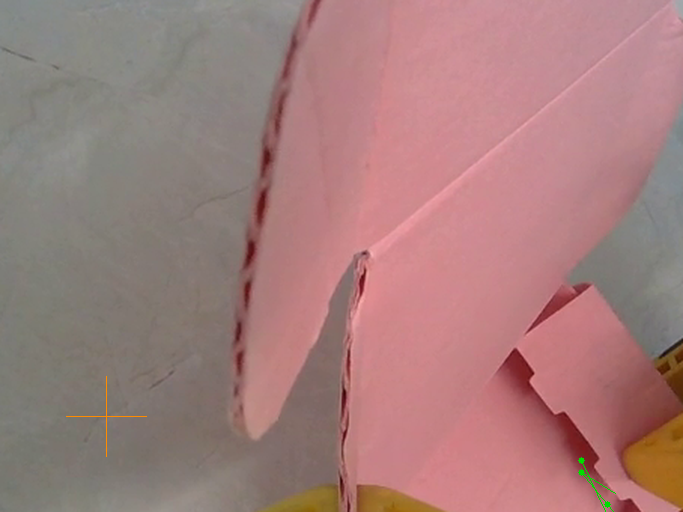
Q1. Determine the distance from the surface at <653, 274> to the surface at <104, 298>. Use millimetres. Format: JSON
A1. {"result_mm": 290}

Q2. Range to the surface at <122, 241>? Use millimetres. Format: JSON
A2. {"result_mm": 188}

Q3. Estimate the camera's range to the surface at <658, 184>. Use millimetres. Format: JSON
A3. {"result_mm": 368}

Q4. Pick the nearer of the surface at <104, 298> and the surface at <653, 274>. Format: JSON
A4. {"result": "surface at <104, 298>"}

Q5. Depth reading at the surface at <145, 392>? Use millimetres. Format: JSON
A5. {"result_mm": 174}

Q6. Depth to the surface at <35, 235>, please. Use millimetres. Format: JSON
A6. {"result_mm": 176}

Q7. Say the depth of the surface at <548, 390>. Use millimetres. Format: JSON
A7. {"result_mm": 223}

